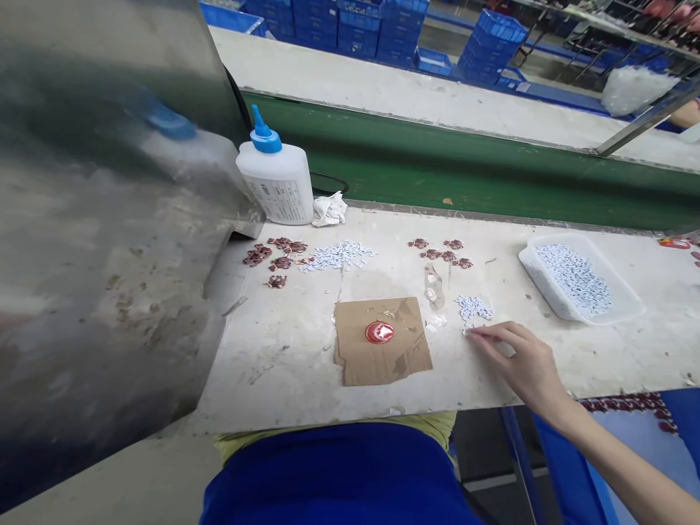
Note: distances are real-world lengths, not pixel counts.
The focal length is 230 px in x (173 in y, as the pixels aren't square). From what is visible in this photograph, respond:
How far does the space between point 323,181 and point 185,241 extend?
0.908 ft

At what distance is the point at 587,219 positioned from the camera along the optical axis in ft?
1.607

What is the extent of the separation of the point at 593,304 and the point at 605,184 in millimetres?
558

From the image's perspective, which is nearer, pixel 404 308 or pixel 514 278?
pixel 404 308

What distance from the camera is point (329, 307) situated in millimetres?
337

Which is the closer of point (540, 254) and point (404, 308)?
point (404, 308)

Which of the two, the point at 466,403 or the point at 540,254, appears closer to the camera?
the point at 466,403

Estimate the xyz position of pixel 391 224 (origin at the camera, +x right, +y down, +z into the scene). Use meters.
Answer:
(0.077, -0.092, 0.413)

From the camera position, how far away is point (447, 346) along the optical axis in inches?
12.47

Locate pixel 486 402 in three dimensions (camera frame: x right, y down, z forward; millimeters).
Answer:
(186, 252, 281)

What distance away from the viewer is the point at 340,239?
390 millimetres

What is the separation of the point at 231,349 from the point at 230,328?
33mm

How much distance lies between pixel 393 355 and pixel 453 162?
0.589 m

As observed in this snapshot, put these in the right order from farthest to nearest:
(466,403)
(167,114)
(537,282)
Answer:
(537,282)
(466,403)
(167,114)

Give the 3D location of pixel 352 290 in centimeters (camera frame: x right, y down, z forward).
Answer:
(0.5, 5.6, 35.1)

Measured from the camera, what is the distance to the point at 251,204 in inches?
13.23

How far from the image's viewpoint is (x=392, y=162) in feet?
1.658

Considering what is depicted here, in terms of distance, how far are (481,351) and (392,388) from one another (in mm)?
138

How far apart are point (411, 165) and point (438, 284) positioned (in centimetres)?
37.7

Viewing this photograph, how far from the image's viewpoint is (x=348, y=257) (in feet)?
1.226

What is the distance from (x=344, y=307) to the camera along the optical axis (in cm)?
33.7

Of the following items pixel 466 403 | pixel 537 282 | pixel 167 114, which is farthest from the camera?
pixel 537 282

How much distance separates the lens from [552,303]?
349 mm
